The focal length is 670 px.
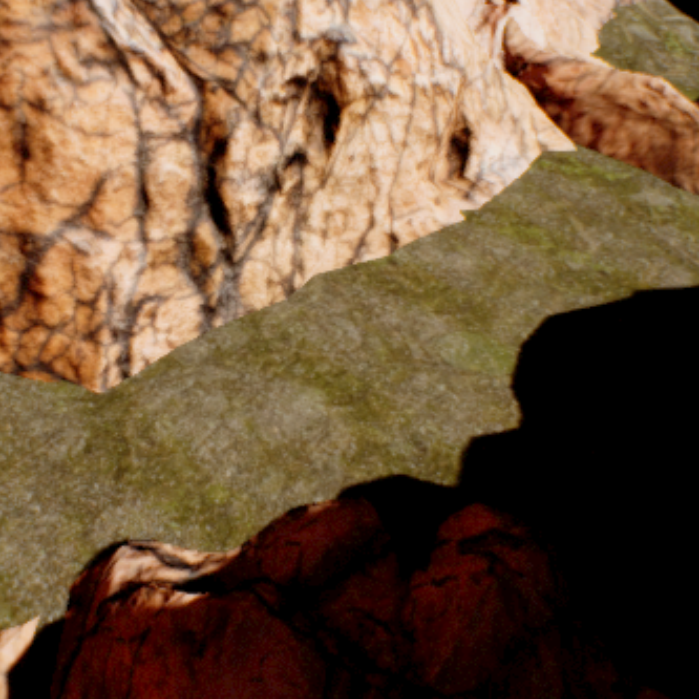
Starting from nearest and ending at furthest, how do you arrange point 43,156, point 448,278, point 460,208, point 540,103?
point 43,156
point 448,278
point 460,208
point 540,103

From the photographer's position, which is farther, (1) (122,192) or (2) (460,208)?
(2) (460,208)

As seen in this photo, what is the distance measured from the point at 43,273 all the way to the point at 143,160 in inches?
97.8

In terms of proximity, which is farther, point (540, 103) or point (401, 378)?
point (540, 103)

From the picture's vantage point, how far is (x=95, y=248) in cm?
1041

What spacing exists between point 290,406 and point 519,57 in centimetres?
1248

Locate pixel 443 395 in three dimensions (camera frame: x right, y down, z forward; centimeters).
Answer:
(152, 74, 1167)

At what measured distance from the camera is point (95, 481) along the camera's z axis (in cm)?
989

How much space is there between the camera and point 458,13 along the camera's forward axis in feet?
47.2

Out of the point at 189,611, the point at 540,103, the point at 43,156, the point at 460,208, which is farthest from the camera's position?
the point at 540,103

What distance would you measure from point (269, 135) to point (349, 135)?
1780 mm

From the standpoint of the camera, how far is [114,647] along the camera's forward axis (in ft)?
26.1

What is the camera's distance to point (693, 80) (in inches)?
809

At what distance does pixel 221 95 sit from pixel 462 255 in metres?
6.11

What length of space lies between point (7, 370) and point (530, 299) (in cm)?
977

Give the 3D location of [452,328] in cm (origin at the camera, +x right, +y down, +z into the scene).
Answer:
(182, -43, 1271)

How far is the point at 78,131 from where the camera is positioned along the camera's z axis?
9863mm

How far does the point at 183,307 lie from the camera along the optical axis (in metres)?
11.6

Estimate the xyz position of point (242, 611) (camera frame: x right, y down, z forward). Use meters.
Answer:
(-1.29, 3.03, 7.94)

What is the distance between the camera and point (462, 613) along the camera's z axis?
8488 millimetres

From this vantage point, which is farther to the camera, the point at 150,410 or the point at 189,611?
the point at 150,410

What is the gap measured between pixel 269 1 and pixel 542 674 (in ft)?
33.4

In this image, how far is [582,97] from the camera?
1742 centimetres
